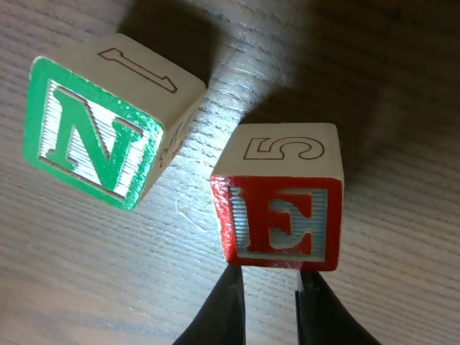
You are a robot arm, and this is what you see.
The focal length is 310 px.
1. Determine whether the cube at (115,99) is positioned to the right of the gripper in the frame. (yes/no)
no
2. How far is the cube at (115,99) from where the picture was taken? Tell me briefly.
6.4 centimetres or so.
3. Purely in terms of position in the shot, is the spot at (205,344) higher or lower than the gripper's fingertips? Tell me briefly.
In the shot, the spot at (205,344) appears lower than the gripper's fingertips.
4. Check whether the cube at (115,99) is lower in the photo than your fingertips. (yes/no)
No.
